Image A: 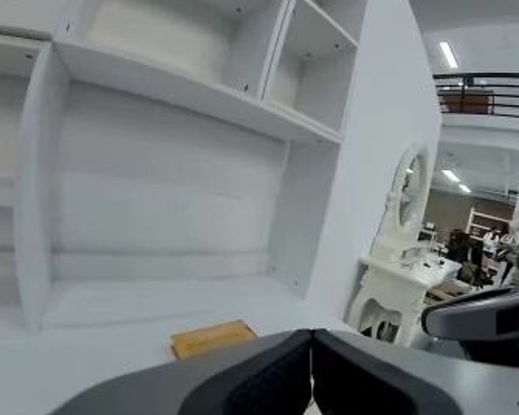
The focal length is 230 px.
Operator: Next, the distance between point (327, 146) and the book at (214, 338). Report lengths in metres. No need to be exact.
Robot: 0.60 m
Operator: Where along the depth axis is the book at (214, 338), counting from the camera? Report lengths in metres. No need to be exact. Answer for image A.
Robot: 0.43 m
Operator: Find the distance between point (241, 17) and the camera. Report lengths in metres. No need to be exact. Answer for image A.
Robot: 0.62 m
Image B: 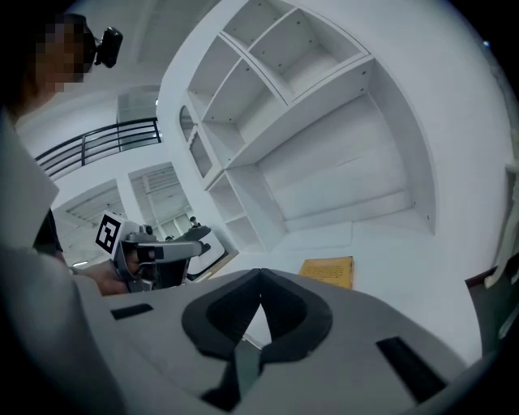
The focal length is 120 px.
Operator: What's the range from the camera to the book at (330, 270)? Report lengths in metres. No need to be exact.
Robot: 0.31 m
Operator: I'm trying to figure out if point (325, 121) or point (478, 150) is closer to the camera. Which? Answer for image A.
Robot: Point (325, 121)
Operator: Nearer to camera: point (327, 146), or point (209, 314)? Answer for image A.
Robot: Point (209, 314)
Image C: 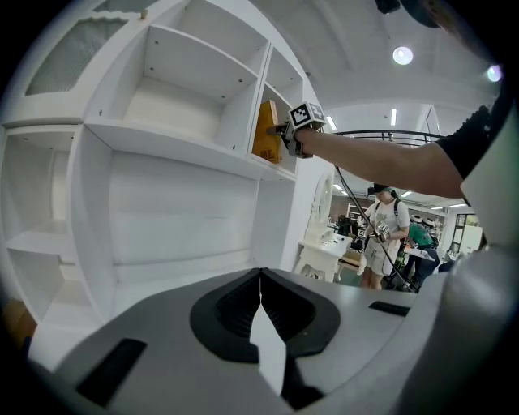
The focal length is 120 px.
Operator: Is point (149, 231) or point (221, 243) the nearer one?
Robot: Point (149, 231)
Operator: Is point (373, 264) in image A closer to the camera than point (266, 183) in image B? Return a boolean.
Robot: False
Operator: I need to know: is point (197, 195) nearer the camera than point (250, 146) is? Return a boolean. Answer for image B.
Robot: False
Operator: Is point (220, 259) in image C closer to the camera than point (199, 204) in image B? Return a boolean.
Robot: True
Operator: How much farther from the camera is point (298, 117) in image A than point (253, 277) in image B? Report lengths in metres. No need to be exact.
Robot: 0.46 m
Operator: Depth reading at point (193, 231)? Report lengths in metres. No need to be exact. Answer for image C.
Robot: 0.50 m
